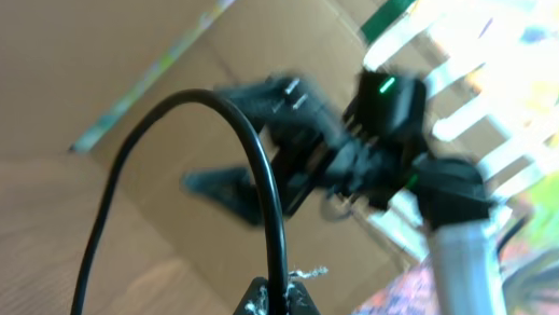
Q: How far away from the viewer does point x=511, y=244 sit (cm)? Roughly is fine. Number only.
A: 85
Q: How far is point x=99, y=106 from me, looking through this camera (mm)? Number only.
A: 865
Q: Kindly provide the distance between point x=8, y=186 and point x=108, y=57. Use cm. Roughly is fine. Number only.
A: 32
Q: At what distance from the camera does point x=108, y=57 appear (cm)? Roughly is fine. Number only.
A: 74
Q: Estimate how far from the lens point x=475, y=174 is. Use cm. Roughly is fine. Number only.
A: 31
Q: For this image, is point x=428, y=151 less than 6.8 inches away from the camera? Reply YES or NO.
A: NO
